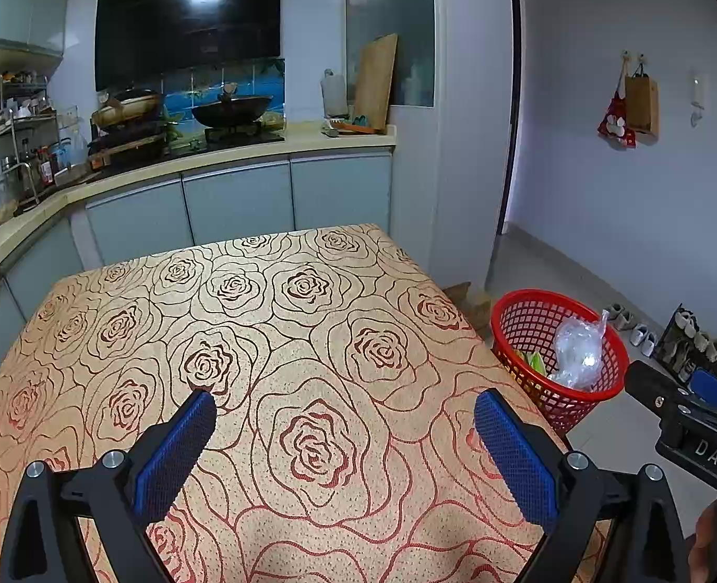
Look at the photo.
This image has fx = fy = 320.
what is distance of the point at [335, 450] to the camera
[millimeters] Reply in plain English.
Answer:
Looking through the camera, the point at [335, 450] is about 220mm away.
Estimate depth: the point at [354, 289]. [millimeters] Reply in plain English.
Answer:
From where the picture was taken, the point at [354, 289] is about 404mm away.
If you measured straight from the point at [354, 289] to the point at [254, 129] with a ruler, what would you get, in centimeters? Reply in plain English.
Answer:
Between the point at [354, 289] and the point at [254, 129], the distance is 105.5cm.
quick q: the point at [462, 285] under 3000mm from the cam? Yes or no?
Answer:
Yes.
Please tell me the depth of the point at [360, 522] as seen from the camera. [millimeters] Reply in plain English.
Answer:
From the lens, the point at [360, 522] is about 171mm away.
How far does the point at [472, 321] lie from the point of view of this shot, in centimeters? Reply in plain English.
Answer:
The point at [472, 321] appears at a camera distance of 111.0cm.
